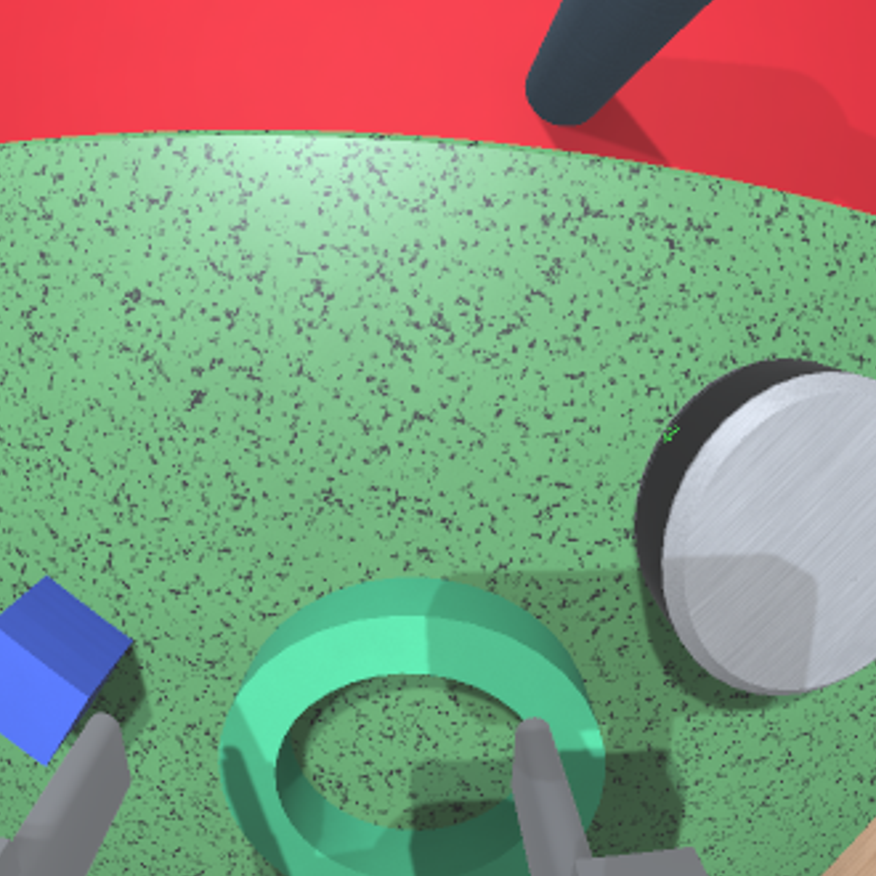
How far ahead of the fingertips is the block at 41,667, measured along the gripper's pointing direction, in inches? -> Looks like 1.9 inches.
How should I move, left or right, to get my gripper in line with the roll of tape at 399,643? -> Right.
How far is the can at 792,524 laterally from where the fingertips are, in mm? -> It's 107 millimeters right.
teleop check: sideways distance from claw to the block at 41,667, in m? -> Maybe 0.080 meters left.
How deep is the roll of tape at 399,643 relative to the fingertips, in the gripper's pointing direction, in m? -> The roll of tape at 399,643: 0.053 meters.
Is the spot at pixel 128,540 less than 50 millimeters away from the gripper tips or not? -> nope
